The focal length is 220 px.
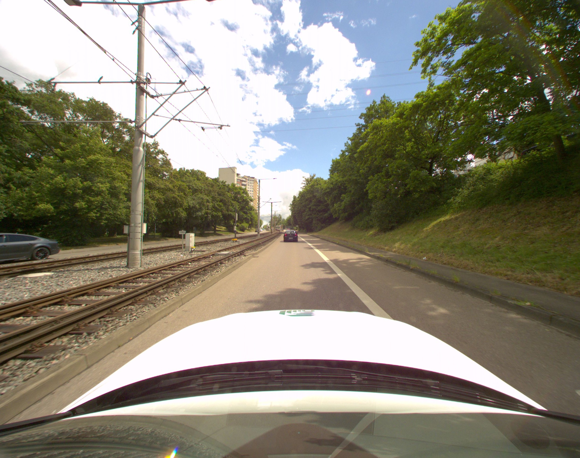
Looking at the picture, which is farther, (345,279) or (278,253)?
(278,253)

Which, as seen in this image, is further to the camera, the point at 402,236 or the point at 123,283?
the point at 402,236

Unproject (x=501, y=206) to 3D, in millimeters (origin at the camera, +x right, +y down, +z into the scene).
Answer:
(10057, -1036, 10505)

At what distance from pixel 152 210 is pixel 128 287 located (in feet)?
67.3

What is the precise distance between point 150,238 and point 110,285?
2603 cm

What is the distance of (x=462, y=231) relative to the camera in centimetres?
1014

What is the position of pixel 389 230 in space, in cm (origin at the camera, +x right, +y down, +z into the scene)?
(816, 22, 1862)

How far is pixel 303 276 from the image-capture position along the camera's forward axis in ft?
23.2

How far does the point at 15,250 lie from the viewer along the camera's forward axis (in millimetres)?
9794

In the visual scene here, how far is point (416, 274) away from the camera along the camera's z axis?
7012mm

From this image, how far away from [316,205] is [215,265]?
54.8 m

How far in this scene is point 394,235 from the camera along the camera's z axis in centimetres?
1575

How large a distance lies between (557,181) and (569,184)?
0.58m

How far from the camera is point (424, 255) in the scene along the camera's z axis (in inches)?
378

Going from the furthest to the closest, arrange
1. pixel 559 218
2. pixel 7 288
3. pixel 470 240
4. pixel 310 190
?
pixel 310 190, pixel 470 240, pixel 559 218, pixel 7 288

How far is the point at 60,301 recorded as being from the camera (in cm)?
454

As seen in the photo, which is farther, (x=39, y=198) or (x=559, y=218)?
(x=39, y=198)

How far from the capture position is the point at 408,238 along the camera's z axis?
12.9 metres

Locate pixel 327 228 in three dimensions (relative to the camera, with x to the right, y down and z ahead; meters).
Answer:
(8.14, 0.15, 53.61)

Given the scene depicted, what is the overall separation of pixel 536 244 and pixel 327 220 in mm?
55629

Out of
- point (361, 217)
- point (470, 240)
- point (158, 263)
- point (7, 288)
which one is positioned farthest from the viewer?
point (361, 217)

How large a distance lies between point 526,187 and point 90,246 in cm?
2881

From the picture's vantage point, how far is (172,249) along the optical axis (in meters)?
15.6
